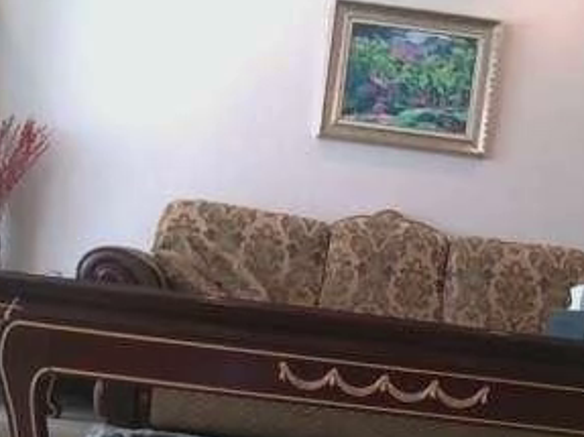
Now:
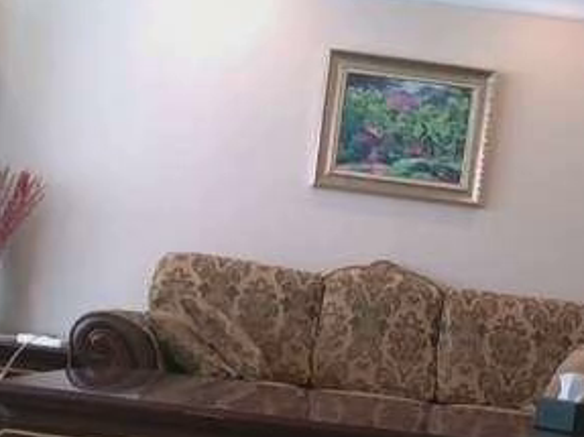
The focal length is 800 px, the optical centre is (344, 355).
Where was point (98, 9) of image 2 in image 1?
out of view
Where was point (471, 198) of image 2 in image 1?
[476, 148]
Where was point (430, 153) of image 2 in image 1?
[435, 103]
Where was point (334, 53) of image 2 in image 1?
[340, 3]
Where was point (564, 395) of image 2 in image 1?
[576, 305]
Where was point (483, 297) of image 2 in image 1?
[489, 244]
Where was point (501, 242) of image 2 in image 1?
[506, 193]
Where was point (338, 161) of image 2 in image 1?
[344, 111]
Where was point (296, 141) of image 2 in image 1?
[301, 91]
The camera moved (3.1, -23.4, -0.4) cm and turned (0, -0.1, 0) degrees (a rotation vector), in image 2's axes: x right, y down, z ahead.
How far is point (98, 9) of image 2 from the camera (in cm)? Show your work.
Same point in image 1: out of view, so can't triangulate
Estimated depth ≈ 371.8 cm
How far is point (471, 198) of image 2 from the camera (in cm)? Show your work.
Same point in image 1: (476, 148)
Lens distortion: small
With the camera's turn undone = (476, 148) rotated by (0, 0.1, 0) degrees = (477, 148)
Shift in y = 148 - 198 = -50 px
Pixels from centre = 148 - 355 = -207 px
Depth = (focal length · move down - pixels from centre · move ahead) / shift = (800 · (-23.4) - (-207) · (-0.4)) / (-50) = (-18720 - 82.8) / (-50) = -18802.8 / (-50) = 376.1 cm
